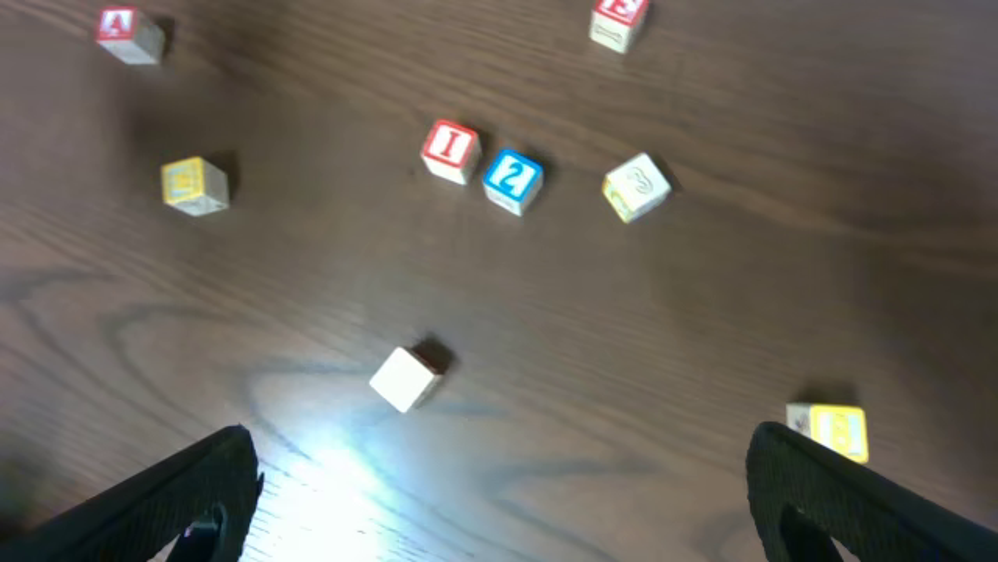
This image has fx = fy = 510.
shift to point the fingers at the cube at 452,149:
Left: 3.0 centimetres / up: 0.8 centimetres
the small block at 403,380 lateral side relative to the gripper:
Left
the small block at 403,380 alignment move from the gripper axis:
Left: 5.8 centimetres / down: 11.8 centimetres
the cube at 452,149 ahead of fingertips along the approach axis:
27.8 centimetres
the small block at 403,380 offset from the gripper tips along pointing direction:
19.0 centimetres
